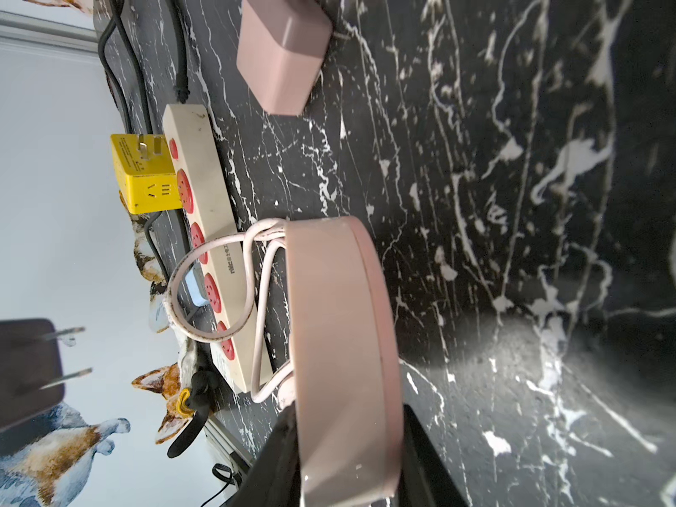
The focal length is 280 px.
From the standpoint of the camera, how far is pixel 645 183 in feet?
0.230

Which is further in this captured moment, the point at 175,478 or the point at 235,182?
the point at 175,478

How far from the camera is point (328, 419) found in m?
0.066

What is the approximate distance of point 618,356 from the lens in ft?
0.267

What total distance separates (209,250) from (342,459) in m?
0.210

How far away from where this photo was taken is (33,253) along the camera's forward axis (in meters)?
0.526

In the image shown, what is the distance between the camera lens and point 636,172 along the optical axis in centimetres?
7.1

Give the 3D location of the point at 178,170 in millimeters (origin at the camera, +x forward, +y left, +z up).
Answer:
(252, 137, 66)

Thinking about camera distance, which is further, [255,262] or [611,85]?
[255,262]

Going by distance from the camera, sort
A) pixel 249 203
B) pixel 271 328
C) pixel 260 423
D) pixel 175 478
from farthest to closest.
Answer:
pixel 175 478 > pixel 260 423 > pixel 271 328 > pixel 249 203

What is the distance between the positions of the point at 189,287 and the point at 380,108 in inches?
12.20

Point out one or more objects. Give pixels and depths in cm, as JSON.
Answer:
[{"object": "round pink socket", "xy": [334, 316], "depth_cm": 6.9}]

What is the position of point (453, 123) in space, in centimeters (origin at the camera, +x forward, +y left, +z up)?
(10.2, -4.2, 4.4)

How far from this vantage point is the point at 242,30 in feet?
0.457

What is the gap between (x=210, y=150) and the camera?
24.5cm

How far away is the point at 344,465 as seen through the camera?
67 millimetres

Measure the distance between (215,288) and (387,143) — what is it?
19.7 cm

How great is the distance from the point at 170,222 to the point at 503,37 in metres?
0.452
